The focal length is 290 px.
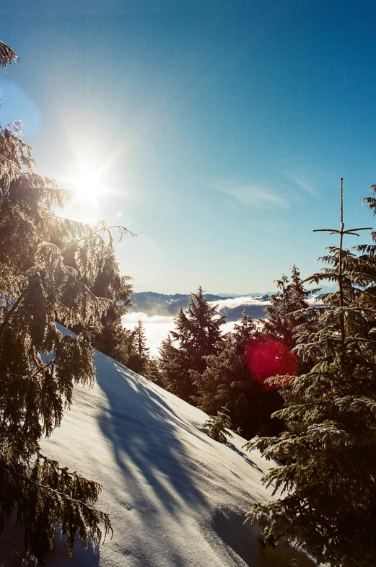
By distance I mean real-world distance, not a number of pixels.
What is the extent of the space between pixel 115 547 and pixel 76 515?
99 cm

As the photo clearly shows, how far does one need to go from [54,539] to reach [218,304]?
87.2 feet

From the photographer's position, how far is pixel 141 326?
133 feet

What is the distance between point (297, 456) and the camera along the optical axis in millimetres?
4105

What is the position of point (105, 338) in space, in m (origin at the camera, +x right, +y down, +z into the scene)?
(-5.72, 3.81, 19.91)

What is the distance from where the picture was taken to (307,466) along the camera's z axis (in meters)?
4.35

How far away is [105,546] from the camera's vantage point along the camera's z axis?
128 inches

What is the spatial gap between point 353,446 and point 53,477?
4.12 metres

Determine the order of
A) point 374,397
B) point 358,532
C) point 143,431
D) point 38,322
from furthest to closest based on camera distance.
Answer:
point 143,431, point 374,397, point 358,532, point 38,322

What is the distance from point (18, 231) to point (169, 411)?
8.83m

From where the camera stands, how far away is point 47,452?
4.21m

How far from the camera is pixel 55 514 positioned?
2.73 m

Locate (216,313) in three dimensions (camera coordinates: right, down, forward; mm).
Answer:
(3025, 3139, 30266)

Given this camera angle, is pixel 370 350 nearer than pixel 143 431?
Yes

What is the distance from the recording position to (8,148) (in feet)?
11.5

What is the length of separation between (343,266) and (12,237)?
7054mm

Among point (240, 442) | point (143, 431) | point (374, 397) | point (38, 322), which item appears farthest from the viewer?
point (240, 442)

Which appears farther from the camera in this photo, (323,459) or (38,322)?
(323,459)

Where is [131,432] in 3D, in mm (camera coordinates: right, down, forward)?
(-1278, 3385, 6559)

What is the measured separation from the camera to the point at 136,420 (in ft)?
24.4

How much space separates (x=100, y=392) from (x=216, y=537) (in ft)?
16.3

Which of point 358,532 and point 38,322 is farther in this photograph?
point 358,532

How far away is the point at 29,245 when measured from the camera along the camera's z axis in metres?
3.05
